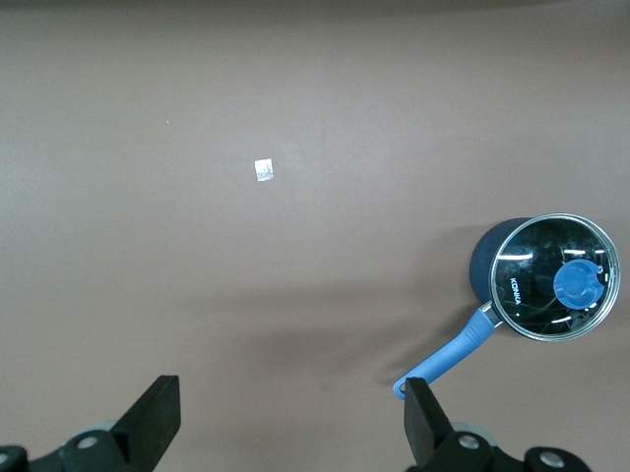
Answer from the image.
Name the horizontal side of the lid, as seen in the picture, where the gripper is.
Answer: Left.
Is rightward gripper motion going to take it away from the blue knob? Reply YES or NO.
Answer: NO.
Does forward motion of 0.1 metres put the gripper's fingertips on the near side of the point level with the blue knob? Reply YES or NO.
Answer: YES.
